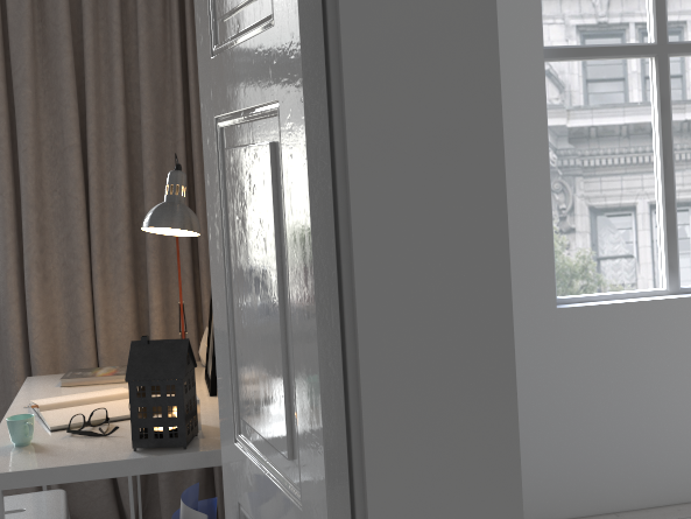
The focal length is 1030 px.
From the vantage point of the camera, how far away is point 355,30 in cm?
139

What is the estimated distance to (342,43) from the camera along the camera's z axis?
4.56 feet

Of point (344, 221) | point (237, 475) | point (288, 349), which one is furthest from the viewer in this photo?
point (237, 475)

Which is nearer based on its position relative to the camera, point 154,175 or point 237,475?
point 237,475

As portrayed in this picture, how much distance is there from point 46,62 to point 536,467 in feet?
7.56

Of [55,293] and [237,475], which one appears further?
[55,293]

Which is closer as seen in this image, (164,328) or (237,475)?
(237,475)

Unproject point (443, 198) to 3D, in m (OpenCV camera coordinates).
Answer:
(0.14, -0.08, 1.44)

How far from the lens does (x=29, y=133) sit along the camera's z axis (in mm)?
3349

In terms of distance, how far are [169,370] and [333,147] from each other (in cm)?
106

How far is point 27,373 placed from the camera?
11.3ft

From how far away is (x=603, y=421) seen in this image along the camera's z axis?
3.99 meters

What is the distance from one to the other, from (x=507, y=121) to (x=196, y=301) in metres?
1.32

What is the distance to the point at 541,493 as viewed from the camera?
397cm

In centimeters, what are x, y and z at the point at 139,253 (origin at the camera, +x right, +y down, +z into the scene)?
(-70, -2, 354)

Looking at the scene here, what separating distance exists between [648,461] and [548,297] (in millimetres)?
760

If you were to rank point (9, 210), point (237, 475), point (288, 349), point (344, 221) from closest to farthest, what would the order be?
point (344, 221) < point (288, 349) < point (237, 475) < point (9, 210)

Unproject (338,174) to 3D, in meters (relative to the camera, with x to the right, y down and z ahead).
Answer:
(-0.01, -0.12, 1.43)

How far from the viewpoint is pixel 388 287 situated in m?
1.43

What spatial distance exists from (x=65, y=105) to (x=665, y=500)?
2686mm

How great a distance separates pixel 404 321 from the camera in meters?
1.44

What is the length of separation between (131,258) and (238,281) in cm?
173

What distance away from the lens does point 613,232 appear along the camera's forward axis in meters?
7.51
